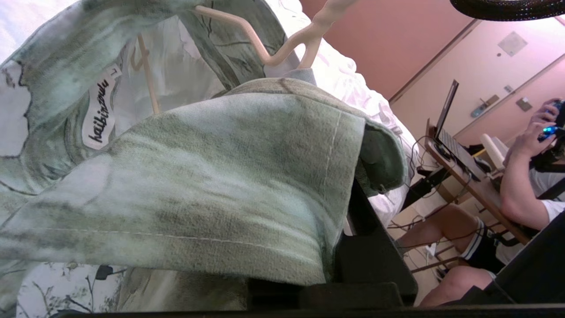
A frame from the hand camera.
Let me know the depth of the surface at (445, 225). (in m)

1.53 meters

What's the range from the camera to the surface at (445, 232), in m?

1.54 meters

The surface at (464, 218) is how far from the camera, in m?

1.48 meters

